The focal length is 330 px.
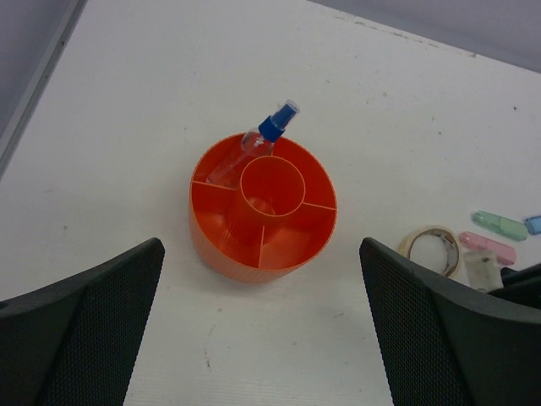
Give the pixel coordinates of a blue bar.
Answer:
[532, 223]

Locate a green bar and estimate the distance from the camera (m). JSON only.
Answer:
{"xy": [499, 225], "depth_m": 0.481}

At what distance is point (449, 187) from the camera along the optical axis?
0.497m

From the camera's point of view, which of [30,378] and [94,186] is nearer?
[30,378]

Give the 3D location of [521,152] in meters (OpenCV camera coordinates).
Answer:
(0.419, -0.090, 0.556)

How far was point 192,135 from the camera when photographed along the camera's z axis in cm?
43.3

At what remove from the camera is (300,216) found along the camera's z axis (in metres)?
0.354

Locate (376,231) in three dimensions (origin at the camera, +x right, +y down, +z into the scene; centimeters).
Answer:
(13.6, 3.5, 44.4)

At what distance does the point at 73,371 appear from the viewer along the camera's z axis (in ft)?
0.279

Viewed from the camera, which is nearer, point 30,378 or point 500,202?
point 30,378

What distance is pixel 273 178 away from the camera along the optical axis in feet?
1.112

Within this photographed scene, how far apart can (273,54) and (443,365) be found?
1.683ft

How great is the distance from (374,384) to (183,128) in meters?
0.392

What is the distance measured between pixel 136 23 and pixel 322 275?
44.2 cm

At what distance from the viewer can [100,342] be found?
98mm

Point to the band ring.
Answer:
(429, 251)

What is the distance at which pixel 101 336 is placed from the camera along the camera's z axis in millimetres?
98

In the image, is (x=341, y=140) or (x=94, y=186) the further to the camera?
(x=341, y=140)

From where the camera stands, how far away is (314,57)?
52.7 centimetres

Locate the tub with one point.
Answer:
(262,207)

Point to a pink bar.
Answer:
(489, 245)

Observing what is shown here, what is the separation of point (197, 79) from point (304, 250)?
284 mm
